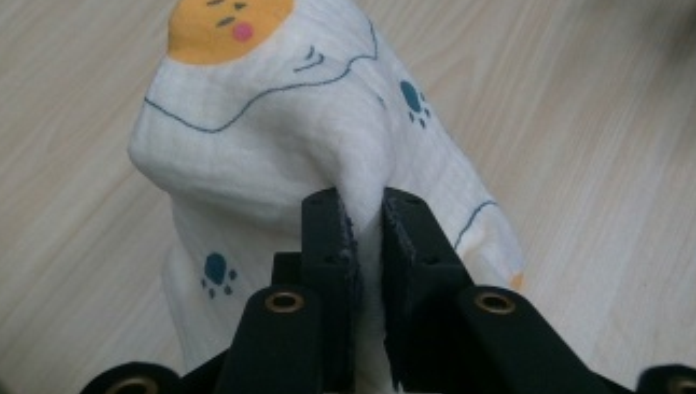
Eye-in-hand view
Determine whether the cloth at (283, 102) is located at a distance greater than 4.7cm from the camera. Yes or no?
yes
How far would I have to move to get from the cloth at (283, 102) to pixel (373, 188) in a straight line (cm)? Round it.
My estimate is 3cm.
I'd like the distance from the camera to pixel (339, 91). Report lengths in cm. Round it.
I'd say 10cm.
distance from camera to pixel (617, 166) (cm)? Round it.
It's roughly 28cm from the lens.
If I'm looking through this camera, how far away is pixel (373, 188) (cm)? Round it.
Estimated at 10cm.
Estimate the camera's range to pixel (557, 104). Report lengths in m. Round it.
Close to 0.30m.
